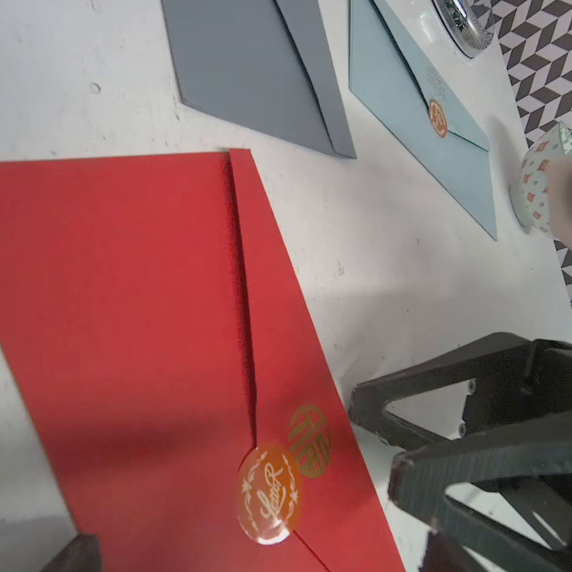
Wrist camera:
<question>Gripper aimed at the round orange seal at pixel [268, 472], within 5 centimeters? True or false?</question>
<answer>true</answer>
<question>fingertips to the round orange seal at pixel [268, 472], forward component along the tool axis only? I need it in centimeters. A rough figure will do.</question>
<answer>4 centimeters</answer>
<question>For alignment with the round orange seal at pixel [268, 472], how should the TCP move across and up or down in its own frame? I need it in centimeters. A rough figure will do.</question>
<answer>1 centimeter to the right and 2 centimeters down</answer>
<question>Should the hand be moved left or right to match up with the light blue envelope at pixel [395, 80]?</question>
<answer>right</answer>
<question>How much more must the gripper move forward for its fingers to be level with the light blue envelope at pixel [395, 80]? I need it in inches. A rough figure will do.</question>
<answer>11 inches</answer>
